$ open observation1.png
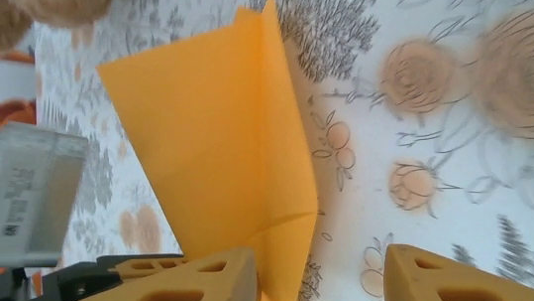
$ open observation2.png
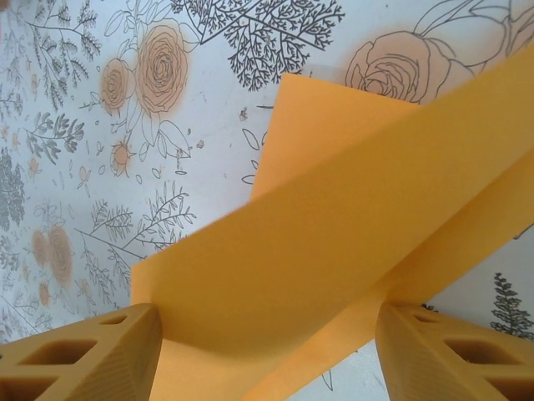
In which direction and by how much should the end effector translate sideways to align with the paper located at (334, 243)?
For the paper located at (334, 243): 15 millimetres right.
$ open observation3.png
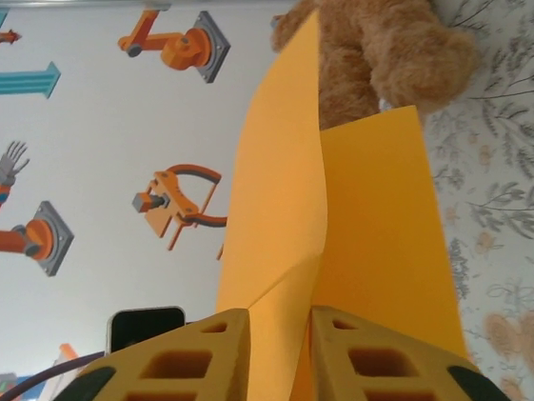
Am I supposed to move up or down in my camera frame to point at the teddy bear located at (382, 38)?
Shift up, then it points at the teddy bear located at (382, 38).
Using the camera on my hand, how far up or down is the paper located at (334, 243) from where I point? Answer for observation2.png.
It's 28 millimetres up.
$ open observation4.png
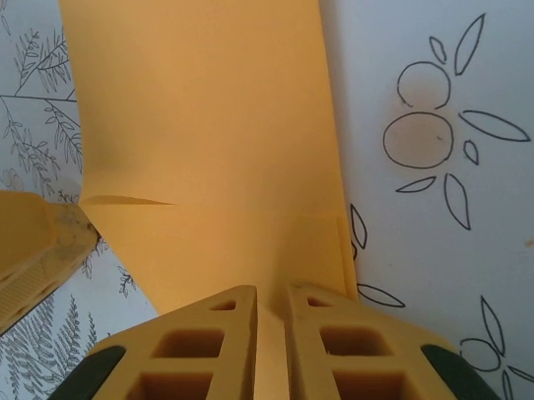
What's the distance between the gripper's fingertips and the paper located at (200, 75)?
Approximately 59 millimetres.
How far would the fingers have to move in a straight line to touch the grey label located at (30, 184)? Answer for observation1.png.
94 millimetres, roughly.
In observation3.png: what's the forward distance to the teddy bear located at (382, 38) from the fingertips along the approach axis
Approximately 222 millimetres.
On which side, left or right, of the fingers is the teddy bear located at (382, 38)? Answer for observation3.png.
Right, judging by the image.
